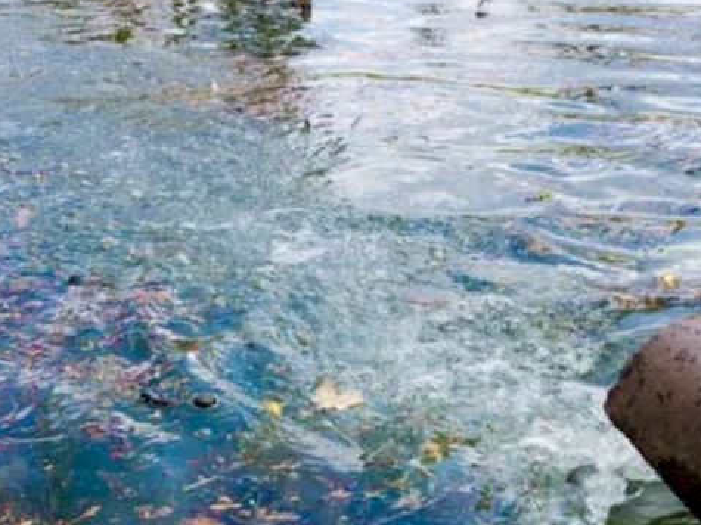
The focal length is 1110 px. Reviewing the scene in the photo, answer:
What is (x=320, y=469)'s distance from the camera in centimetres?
406

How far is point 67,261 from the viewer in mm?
5802

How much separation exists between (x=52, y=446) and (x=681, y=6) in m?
7.63

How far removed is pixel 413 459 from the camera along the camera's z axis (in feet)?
13.4

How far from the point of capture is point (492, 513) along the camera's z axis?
3759 millimetres

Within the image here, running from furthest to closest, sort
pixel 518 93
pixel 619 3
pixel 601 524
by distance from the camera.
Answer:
pixel 619 3 → pixel 518 93 → pixel 601 524

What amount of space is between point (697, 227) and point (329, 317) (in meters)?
2.10

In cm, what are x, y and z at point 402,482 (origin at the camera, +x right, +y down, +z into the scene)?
(19, 79, 395)

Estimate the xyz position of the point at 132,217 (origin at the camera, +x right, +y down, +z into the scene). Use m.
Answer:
(-1.18, -0.24, 6.30)

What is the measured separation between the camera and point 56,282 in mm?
5594

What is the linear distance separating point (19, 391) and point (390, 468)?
1.62 metres

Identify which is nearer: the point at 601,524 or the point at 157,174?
the point at 601,524

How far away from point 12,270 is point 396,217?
6.44 ft

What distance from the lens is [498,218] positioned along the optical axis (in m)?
6.01

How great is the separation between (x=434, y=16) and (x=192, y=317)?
19.2 feet

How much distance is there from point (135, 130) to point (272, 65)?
168cm

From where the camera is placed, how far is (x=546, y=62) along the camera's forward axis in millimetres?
8683

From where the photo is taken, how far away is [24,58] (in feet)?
31.2

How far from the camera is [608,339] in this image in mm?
4744

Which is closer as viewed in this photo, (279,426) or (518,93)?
(279,426)

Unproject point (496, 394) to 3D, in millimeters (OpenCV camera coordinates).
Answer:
(589, 532, 4419)

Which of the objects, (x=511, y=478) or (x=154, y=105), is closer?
(x=511, y=478)

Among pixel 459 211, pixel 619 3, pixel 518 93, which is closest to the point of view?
pixel 459 211
